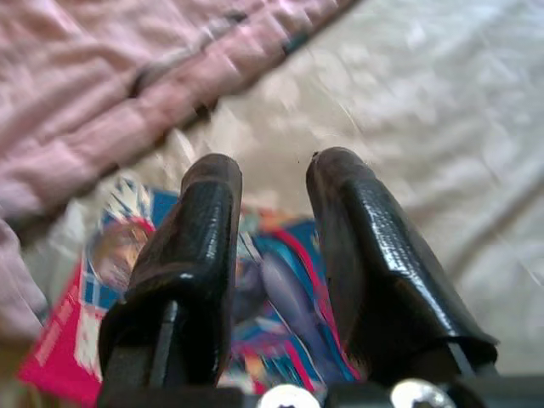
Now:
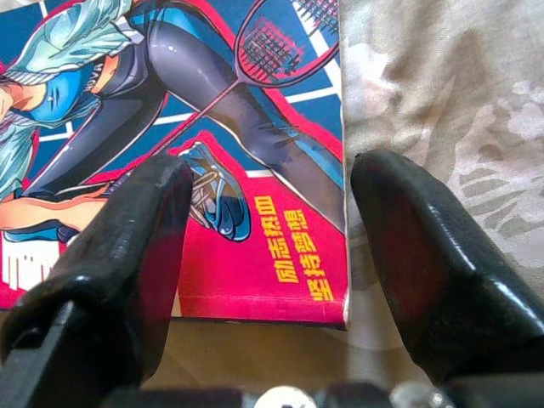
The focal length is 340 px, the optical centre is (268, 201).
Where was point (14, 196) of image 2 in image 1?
hidden
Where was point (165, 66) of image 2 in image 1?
[271, 285]
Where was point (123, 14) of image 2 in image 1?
[250, 234]
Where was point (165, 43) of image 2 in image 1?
[274, 268]
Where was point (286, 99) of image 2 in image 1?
hidden
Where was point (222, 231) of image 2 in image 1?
out of view
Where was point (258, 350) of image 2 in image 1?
out of view
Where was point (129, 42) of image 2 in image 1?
[250, 255]
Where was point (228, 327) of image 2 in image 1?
out of view
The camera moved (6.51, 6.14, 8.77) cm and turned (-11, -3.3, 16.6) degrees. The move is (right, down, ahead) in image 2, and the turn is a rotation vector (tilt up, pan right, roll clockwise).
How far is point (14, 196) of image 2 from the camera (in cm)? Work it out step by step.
Match in image 1: hidden, so can't triangulate
Estimated depth ≈ 14.1 cm
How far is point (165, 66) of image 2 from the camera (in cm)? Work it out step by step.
Match in image 1: (271, 285)
Lens distortion: small
Corrected for the turn = (271, 285) rotated by (11, 3.3, -16.6) degrees = (304, 212)
Shift in y = 212 − 66 = 146 px
Pixels from centre = 212 − 201 = 11 px
Depth = (focal length × move down − pixels from centre × move ahead) ÷ shift = (340 × 6.14 − 11 × 8.77) ÷ 146 = (2087.6 − 96.47) ÷ 146 = 1991.13 ÷ 146 = 13.6 cm
